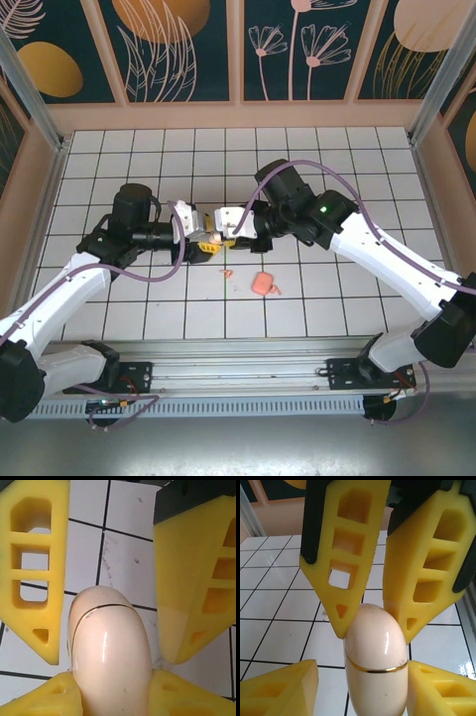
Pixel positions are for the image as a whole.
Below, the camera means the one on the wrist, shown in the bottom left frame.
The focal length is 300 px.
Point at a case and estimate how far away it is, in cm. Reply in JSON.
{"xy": [109, 626], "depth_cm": 8.2}
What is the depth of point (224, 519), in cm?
9.0
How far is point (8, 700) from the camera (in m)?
0.304
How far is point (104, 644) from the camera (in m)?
0.080
